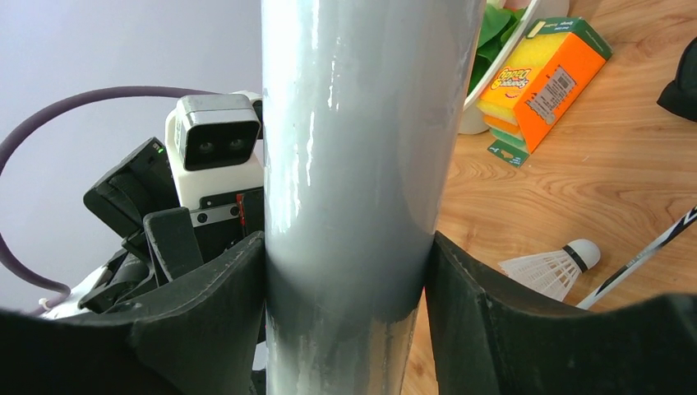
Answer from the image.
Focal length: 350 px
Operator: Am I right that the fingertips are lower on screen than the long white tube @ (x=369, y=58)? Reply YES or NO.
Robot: YES
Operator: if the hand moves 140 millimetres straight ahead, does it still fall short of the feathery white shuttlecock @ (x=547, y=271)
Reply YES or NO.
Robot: NO
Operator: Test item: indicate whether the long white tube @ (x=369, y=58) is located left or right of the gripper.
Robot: right
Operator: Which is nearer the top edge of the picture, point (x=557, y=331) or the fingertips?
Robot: the fingertips
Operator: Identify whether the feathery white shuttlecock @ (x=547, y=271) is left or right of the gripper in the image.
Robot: right
